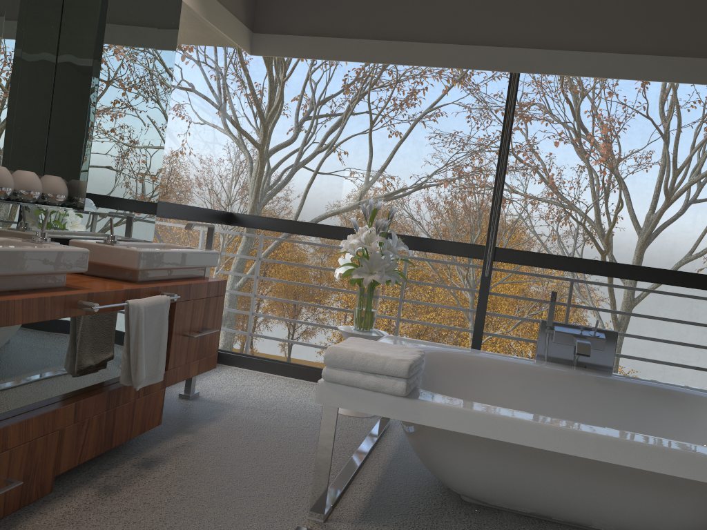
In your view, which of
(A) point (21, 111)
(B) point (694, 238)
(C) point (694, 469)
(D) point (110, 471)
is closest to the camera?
(C) point (694, 469)

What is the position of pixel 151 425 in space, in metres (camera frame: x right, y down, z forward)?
(-0.90, 0.74, 2.74)

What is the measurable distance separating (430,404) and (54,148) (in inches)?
80.5

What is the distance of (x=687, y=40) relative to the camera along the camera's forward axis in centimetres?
361

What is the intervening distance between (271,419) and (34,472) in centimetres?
139

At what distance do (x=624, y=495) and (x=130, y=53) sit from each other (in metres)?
2.85

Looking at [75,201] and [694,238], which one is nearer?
[75,201]

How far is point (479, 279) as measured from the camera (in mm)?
36067

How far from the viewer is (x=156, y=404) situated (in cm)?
275

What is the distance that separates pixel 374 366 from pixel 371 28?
107 inches

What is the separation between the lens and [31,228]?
2.50m

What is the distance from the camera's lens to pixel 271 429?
10.2ft

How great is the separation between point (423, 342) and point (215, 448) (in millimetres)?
1229

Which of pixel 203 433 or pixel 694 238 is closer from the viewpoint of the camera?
pixel 203 433

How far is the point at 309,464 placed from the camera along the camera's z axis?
272cm

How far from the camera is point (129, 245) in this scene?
2.98 metres

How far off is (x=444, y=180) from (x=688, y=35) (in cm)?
1081

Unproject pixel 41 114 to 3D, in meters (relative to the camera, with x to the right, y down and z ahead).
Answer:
(-1.41, -0.65, 2.76)

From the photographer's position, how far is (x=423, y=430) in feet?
7.91

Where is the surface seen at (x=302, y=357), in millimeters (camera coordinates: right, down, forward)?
(-521, 1003, 6203)

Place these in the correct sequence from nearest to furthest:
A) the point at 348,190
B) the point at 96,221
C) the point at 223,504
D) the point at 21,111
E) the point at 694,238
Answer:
1. the point at 223,504
2. the point at 21,111
3. the point at 96,221
4. the point at 694,238
5. the point at 348,190

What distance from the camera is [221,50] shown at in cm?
627

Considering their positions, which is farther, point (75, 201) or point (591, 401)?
point (591, 401)
